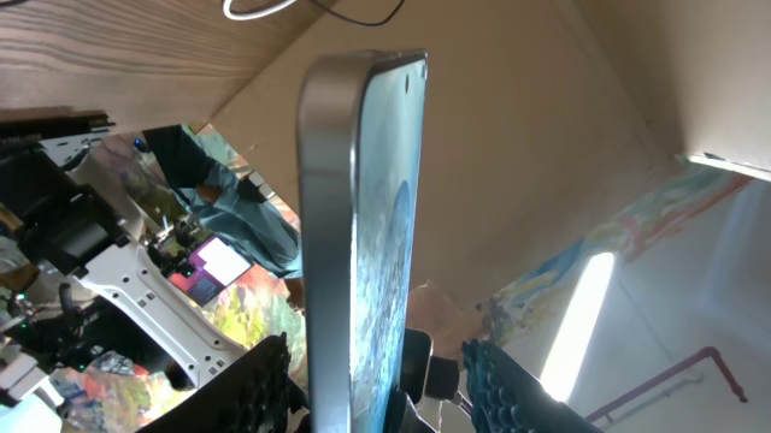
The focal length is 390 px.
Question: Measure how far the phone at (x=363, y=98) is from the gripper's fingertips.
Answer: Distance from the claw tips to the phone at (x=363, y=98) is estimated at 0.070 m.

